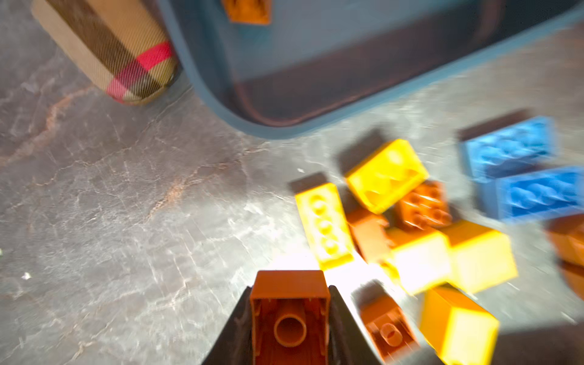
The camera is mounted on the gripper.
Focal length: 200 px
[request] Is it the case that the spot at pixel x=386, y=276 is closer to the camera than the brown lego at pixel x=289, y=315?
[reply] no
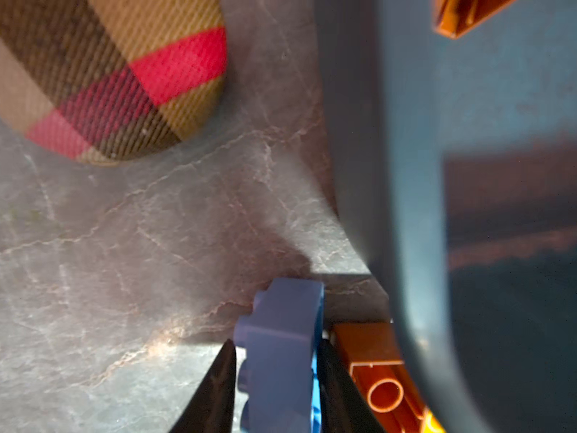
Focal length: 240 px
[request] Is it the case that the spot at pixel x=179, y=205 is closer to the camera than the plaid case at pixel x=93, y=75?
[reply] no
